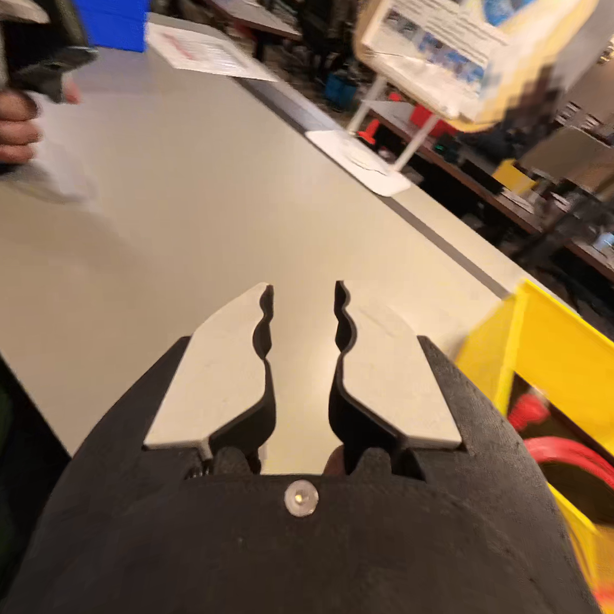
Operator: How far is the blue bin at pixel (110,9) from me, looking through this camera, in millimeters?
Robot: Somewhere near 468 mm.
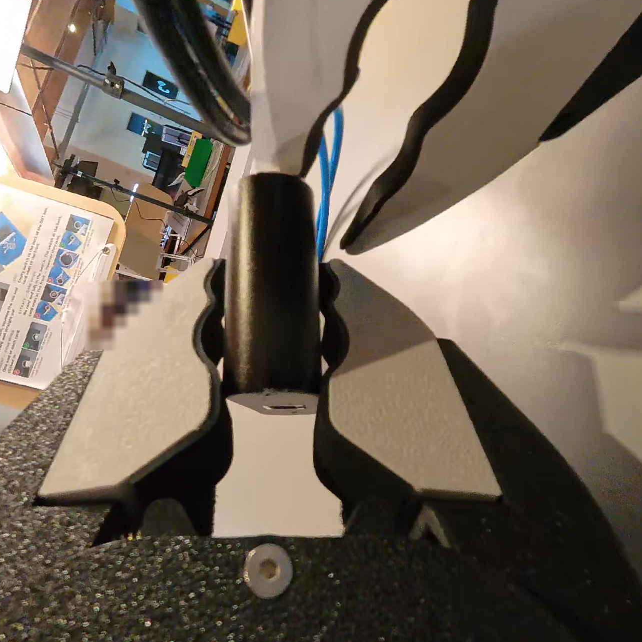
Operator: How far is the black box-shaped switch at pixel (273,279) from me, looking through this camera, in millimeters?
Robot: Somewhere near 85 mm.
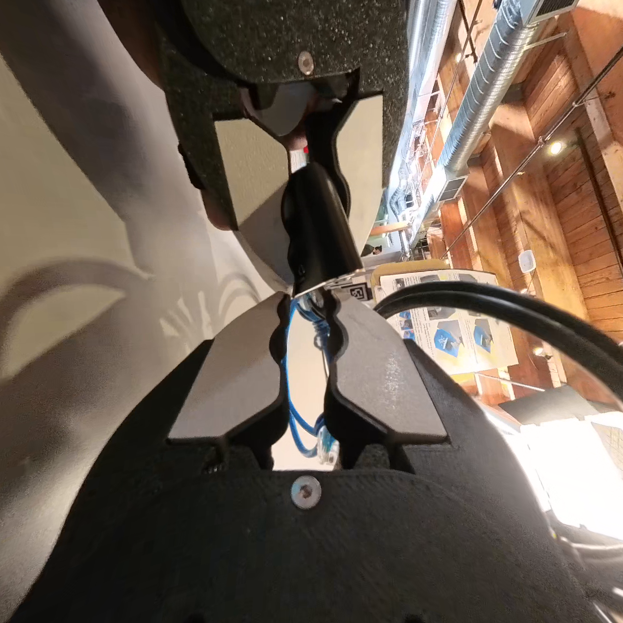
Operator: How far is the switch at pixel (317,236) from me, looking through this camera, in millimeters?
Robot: Somewhere near 116 mm.
